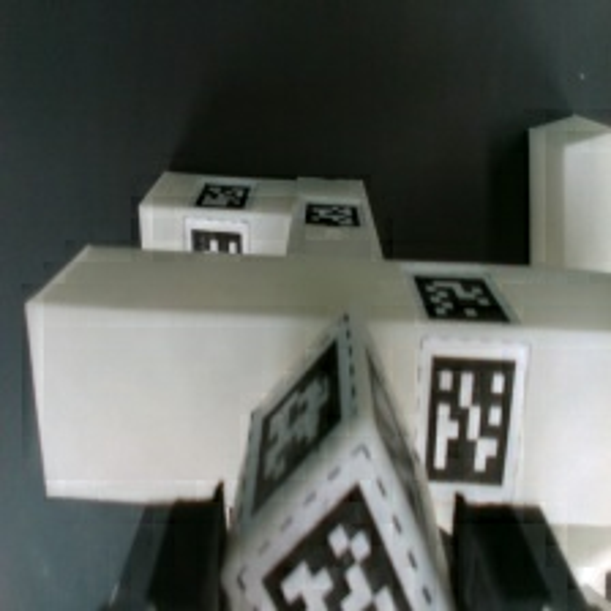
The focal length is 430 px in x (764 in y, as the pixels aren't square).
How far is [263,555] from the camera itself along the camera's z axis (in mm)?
70

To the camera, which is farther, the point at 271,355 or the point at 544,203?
the point at 544,203

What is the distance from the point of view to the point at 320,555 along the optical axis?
0.228 feet

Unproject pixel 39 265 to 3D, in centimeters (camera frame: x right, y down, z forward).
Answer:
(-12.9, -0.9, 20.7)

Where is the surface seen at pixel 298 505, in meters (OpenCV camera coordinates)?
(-0.002, 0.018, 0.069)

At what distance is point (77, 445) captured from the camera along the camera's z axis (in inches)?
4.39

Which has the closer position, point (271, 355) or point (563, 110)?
point (271, 355)

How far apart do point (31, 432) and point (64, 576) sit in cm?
5.2

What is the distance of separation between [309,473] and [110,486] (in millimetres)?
70

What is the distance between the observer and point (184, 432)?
11.0cm

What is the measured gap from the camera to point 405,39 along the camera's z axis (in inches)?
7.25

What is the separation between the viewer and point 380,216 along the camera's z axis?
0.20 metres

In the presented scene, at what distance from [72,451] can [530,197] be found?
0.18 meters

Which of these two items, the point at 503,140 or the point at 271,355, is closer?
the point at 271,355

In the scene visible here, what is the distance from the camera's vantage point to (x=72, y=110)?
0.19m

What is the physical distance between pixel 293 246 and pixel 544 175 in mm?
104

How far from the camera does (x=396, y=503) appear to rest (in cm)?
6.8

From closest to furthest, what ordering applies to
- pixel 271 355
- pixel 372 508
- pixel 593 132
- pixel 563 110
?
1. pixel 372 508
2. pixel 271 355
3. pixel 593 132
4. pixel 563 110

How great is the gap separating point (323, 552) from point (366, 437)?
0.01m

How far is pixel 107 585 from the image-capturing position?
241 mm

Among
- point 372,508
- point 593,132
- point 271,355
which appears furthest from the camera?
point 593,132

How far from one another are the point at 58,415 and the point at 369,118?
5.34 inches

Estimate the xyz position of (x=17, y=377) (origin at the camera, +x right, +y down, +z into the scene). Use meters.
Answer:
(-0.147, 0.022, 0.218)
